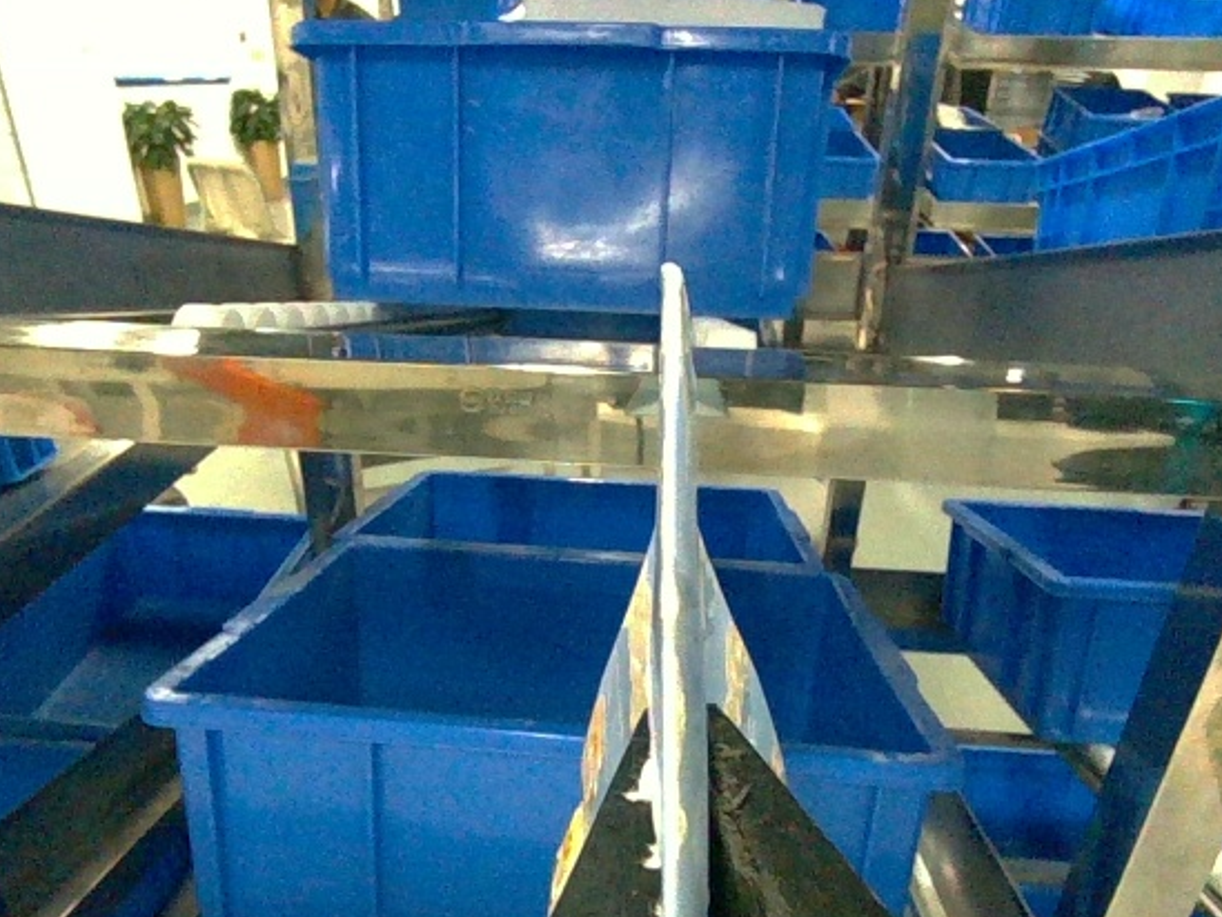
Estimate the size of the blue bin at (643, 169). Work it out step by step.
True size ≈ 33.0 cm
Edges: (321, 157), (819, 176)
Size in pixels = √((819 − 321)² + (176 − 157)²) = 498 px
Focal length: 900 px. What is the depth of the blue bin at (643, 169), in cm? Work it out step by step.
Distance from the camera = focal length × true size ÷ size in pixels = 900 × 33.0 ÷ 498 = 59.6 cm
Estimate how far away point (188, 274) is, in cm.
79.7
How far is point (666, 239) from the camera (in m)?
0.595
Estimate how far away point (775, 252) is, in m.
0.593
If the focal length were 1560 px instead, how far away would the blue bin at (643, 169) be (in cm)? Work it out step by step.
Distance from the camera = focal length × true size ÷ size in pixels = 1560 × 33.0 ÷ 498 = 103.4 cm
